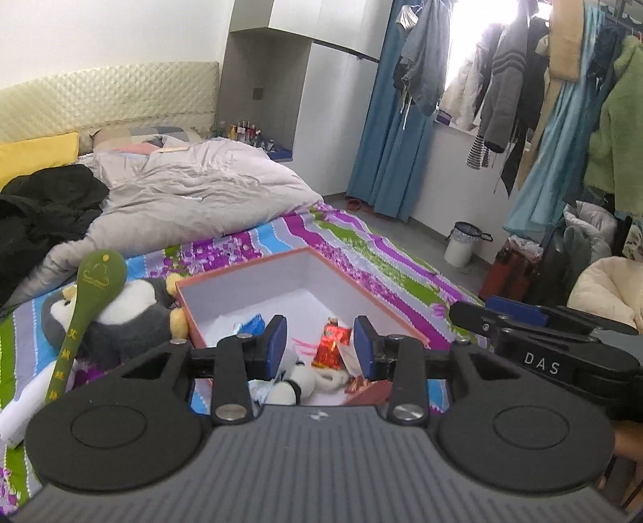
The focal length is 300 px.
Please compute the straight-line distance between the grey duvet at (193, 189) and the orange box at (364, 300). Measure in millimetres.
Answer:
Approximately 702 mm.
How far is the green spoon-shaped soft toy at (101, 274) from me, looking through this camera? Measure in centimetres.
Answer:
It's about 41.5 cm away.
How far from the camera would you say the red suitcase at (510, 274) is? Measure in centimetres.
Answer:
Its depth is about 145.6 cm.
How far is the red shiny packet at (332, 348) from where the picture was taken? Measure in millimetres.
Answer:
Depth: 539 mm.
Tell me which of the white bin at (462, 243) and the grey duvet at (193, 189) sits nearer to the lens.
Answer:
The grey duvet, I think.
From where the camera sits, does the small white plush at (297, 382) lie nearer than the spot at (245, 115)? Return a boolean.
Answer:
true
